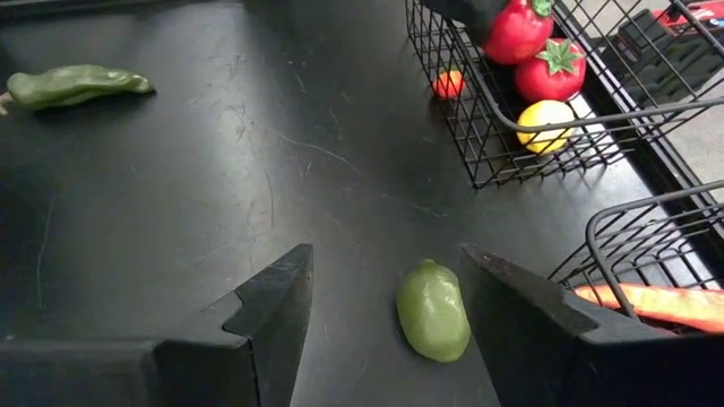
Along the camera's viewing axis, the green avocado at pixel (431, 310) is 10.6 in out.
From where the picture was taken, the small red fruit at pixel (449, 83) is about 15.8 in away.
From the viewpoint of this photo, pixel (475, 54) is 18.2 in away.
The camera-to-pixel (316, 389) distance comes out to 11.0 in.
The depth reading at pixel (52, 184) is 13.7 in.
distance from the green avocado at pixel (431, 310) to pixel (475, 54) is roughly 13.4 in
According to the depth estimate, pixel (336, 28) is 18.5 in from the camera.
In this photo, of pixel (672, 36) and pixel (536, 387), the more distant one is pixel (672, 36).
